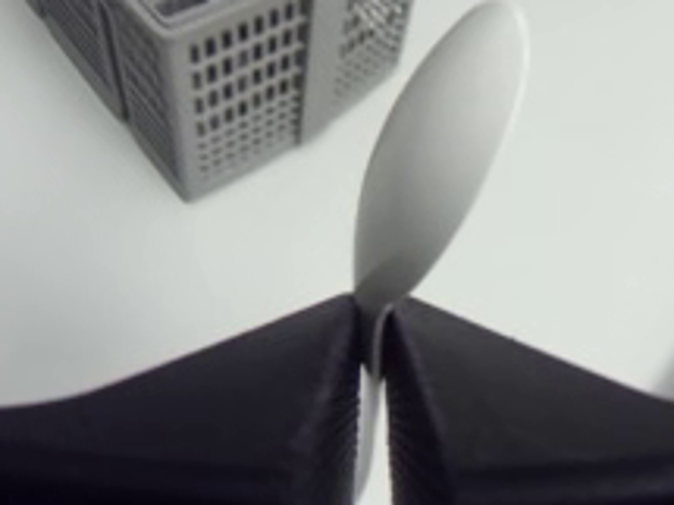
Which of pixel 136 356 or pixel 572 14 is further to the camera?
pixel 572 14

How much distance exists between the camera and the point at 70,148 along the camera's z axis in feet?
1.197

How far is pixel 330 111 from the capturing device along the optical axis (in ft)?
1.228

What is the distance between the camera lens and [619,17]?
1.460ft

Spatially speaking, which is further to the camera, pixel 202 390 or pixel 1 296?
pixel 1 296

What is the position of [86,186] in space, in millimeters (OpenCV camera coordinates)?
(-131, -31, 356)

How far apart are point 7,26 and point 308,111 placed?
20.7 centimetres

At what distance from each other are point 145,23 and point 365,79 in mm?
147

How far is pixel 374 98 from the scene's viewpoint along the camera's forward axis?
1.303 feet

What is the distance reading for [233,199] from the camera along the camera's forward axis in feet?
1.190

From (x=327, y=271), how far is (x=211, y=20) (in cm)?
13.7

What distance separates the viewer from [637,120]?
1.337ft

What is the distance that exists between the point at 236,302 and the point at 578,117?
22.8cm

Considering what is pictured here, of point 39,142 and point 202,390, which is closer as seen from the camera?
point 202,390

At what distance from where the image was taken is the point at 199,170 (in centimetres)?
33.8

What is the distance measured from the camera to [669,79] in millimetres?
426

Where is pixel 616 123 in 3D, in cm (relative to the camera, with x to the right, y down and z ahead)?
(16.9, -7.4, 40.5)
